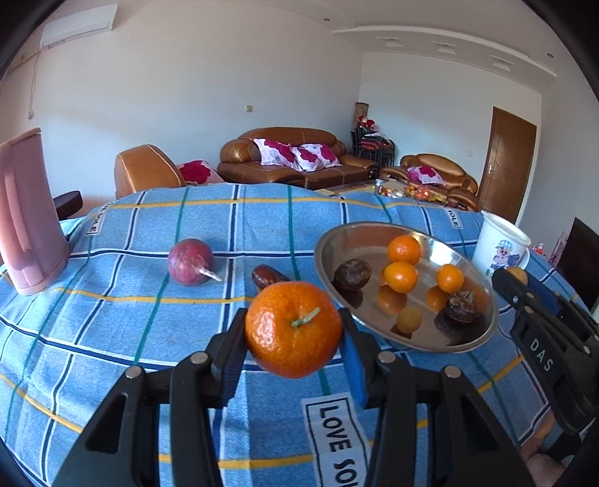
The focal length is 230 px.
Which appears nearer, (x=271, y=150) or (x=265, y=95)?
(x=271, y=150)

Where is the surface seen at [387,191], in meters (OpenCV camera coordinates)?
(0.804, -0.547, 1.776)

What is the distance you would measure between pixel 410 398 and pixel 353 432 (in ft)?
0.32

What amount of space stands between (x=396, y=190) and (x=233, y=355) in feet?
6.87

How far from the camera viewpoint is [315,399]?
0.462ft

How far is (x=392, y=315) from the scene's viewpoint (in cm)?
21.8

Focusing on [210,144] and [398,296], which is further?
[210,144]

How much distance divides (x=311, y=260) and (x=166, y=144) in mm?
2370

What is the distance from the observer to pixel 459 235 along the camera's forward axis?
0.34 metres

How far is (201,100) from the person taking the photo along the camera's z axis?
190.7 centimetres

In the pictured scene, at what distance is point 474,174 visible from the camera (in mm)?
2762

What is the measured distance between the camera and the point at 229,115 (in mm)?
2232

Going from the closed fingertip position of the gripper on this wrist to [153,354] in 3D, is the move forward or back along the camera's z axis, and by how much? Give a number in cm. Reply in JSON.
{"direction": "forward", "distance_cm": 2.6}

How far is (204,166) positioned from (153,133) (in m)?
0.76

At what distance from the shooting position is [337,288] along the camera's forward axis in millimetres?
247

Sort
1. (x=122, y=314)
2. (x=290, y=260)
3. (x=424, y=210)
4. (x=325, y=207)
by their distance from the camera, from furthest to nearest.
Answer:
(x=424, y=210) > (x=325, y=207) > (x=290, y=260) > (x=122, y=314)

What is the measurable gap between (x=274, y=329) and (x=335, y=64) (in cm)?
437.5

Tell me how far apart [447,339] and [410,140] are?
4266 mm

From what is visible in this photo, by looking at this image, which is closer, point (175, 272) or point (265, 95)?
point (175, 272)

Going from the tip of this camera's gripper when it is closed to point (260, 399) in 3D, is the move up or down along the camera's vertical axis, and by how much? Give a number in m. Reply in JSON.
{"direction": "down", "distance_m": 0.066}

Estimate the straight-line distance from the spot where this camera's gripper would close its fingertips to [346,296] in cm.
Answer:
12.3

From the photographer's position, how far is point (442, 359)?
168 mm

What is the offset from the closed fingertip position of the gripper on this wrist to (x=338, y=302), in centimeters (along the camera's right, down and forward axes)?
(3.7, 0.2, 5.0)

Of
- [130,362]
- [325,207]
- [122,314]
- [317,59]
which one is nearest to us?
[130,362]

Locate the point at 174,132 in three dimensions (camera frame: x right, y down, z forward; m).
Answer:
(-1.223, -1.283, 1.888)

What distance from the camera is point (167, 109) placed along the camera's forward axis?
5.609 ft

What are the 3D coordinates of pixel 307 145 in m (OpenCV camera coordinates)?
(0.193, -1.418, 2.710)
